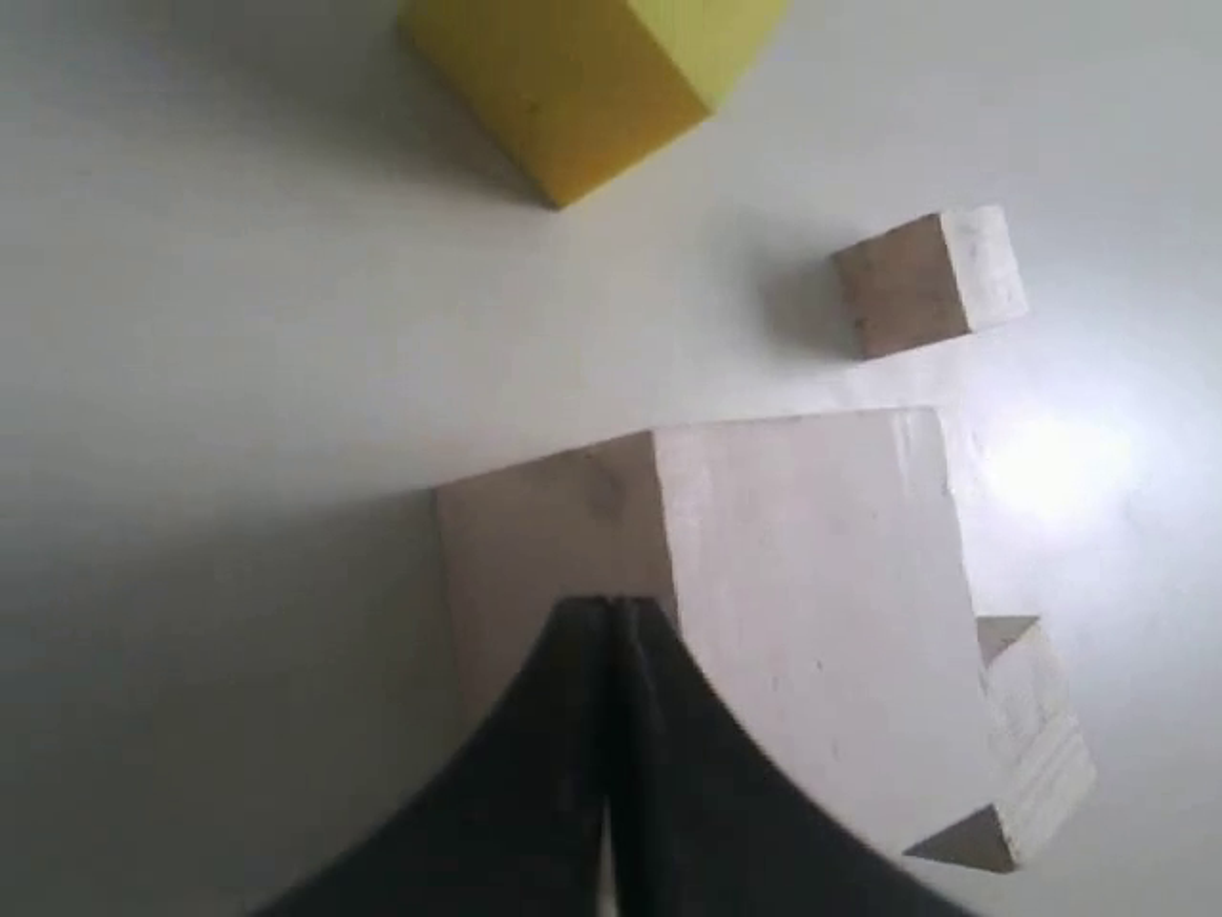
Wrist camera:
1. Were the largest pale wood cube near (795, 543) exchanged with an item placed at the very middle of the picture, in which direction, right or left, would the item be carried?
Right
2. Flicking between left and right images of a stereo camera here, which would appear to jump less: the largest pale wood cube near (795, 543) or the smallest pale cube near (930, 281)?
The smallest pale cube
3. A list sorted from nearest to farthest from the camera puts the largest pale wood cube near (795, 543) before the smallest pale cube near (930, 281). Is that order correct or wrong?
Correct
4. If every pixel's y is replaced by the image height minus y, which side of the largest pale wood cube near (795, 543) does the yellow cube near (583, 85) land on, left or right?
Left
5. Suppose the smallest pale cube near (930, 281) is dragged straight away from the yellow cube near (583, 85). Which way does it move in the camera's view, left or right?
Right
